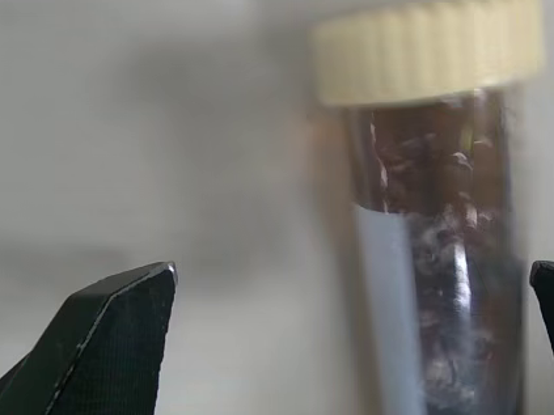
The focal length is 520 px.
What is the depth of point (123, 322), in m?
0.077
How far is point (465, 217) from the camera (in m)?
0.086
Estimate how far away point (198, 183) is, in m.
0.115
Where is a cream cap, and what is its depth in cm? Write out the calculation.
Position in the image: (409, 53)
Endpoints: (318, 69), (541, 30)
Apparent size = √((541 - 318)² + (69 - 30)²) = 226 px
Physical size ≈ 3.8 cm
Distance from the camera = focal length × physical size / apparent size = 520 × 3.8 / 226 = 8.7 cm
